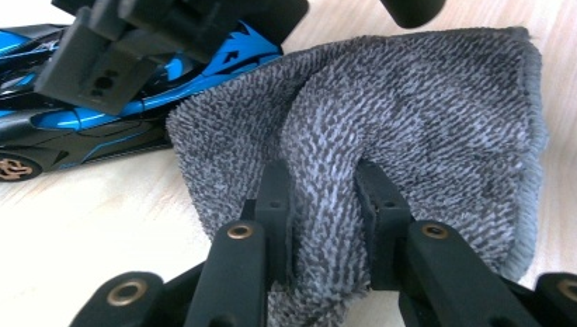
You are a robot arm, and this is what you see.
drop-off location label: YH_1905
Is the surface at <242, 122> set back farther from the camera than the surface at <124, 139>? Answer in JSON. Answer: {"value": false}
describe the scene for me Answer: A dark grey fuzzy cloth lies on a pale wood-look surface, bunched up between two black gripper fingers. A blue and black toy car sits beside it, partly hidden by another black gripper part. More black hardware pokes in at the top edge.
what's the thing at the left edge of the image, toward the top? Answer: It's a blue and black toy car.
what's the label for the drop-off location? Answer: The drop-off location label is YH_1905.
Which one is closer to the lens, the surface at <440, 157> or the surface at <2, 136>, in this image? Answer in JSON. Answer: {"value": "surface at <440, 157>"}
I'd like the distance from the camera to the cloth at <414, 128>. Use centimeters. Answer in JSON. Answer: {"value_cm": 8.2}
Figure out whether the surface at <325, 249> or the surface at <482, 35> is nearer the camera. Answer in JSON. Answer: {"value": "surface at <325, 249>"}
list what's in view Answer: grey cloth, toy car, black gripper parts, light wood-look surface
